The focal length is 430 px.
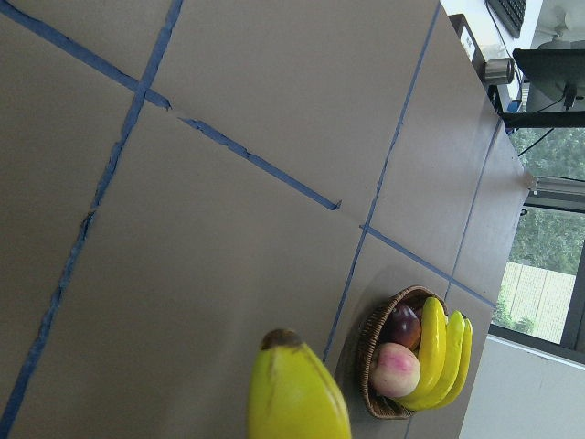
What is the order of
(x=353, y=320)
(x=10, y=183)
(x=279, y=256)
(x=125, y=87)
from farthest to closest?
(x=353, y=320), (x=279, y=256), (x=125, y=87), (x=10, y=183)

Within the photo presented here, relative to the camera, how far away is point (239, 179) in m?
0.45

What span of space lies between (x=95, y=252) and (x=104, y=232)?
0.02 m

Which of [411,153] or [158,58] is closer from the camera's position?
[158,58]

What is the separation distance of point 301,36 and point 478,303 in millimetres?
903

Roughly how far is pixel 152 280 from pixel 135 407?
0.12m

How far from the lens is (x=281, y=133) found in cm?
48.1

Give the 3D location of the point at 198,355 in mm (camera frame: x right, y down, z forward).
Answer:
(-98, 139, 445)

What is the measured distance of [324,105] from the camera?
52.7cm

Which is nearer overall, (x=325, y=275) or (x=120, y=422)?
(x=120, y=422)

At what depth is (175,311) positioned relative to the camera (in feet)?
1.36

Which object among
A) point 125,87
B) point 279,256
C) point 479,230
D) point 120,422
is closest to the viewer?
point 125,87

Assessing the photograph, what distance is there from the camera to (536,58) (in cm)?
90.6

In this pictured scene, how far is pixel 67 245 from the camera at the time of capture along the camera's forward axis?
328 millimetres

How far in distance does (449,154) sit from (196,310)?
1.985ft

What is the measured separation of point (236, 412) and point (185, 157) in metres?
0.30

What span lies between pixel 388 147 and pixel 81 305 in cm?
48.3

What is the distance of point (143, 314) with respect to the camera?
388mm

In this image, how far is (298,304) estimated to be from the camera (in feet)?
1.82

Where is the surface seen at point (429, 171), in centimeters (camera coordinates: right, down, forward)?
(24.7, -9.2, 77.3)

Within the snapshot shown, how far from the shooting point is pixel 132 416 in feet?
1.30

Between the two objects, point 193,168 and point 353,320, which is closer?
point 193,168

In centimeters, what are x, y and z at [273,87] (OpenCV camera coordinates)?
(-2.1, -14.5, 46.0)
